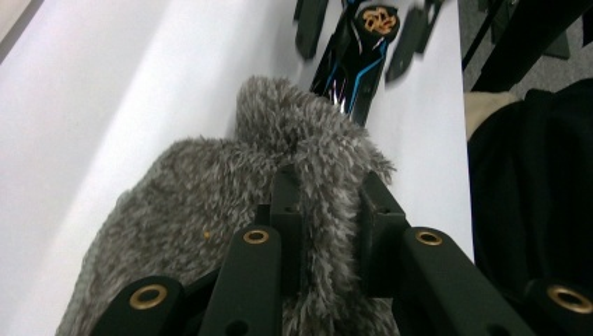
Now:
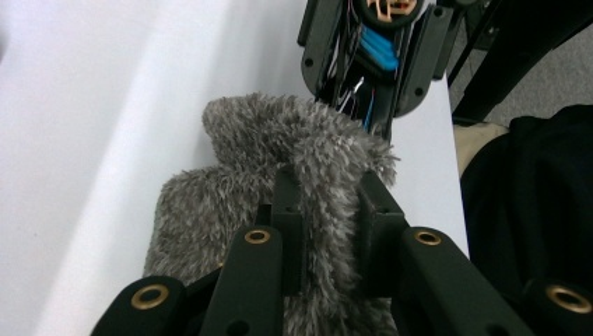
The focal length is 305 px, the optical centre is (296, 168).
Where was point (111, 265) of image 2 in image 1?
[139, 154]
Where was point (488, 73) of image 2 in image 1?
[506, 49]
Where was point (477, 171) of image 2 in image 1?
[486, 132]
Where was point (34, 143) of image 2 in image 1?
[78, 52]
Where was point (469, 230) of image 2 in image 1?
[473, 183]
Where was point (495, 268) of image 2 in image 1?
[496, 214]
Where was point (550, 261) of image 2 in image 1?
[551, 208]
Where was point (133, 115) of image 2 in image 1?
[166, 35]
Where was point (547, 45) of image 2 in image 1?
[568, 17]
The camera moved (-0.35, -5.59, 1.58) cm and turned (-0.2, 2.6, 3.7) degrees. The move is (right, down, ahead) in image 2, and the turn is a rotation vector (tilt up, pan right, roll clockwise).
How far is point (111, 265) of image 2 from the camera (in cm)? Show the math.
Same point in image 1: (139, 154)
Lens distortion: small
With the camera's turn undone = (139, 154) rotated by (0.2, -2.6, -3.7) degrees = (120, 163)
Disparity in y = 163 − 265 = -102 px
Pixels from centre = 163 − 168 = -5 px
Depth = (focal length × move down − pixels from centre × move ahead) ÷ disparity = (305 × (-5.59) − (-5) × 1.58) ÷ (-102) = (-1704.95 − (-7.9)) ÷ (-102) = -1697.05 ÷ (-102) = 16.6 cm
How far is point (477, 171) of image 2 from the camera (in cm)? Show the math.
Same point in image 1: (486, 132)
Lens distortion: small
With the camera's turn undone = (486, 132) rotated by (0.2, -2.6, -3.7) degrees = (465, 120)
Disparity in y = 120 − 171 = -51 px
Pixels from centre = 120 − 168 = -48 px
Depth = (focal length × move down − pixels from centre × move ahead) ÷ disparity = (305 × (-5.59) − (-48) × 1.58) ÷ (-51) = (-1704.95 − (-75.84)) ÷ (-51) = -1629.11 ÷ (-51) = 31.9 cm
